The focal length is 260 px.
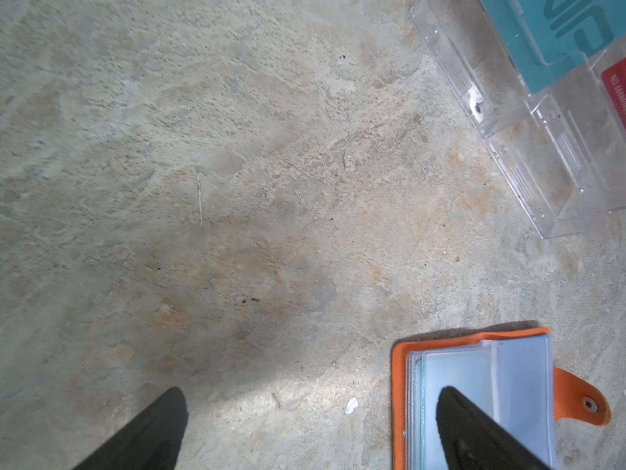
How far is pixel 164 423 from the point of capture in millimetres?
76

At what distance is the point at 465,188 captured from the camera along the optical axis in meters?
0.196

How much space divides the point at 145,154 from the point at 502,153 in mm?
244

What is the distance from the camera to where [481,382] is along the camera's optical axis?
0.167 metres

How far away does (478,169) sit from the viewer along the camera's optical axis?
203 mm

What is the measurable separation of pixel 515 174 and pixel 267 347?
0.226 m

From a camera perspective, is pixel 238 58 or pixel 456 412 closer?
pixel 456 412

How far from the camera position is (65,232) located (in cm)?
11.2

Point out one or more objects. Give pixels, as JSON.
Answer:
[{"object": "clear acrylic rack", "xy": [537, 163]}]

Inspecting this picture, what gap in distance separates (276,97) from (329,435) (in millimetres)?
181

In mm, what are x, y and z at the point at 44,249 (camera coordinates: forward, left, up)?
(109, 113, -6)

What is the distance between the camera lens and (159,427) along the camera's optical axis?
73 millimetres

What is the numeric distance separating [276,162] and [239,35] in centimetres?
6.6

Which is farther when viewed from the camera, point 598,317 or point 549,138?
point 598,317

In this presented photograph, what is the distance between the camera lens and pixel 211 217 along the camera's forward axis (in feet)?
0.437

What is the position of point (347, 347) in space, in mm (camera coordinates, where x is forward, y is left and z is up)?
(153, -20, -63)

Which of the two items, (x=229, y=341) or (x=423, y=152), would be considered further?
(x=423, y=152)

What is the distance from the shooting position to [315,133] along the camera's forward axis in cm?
15.7
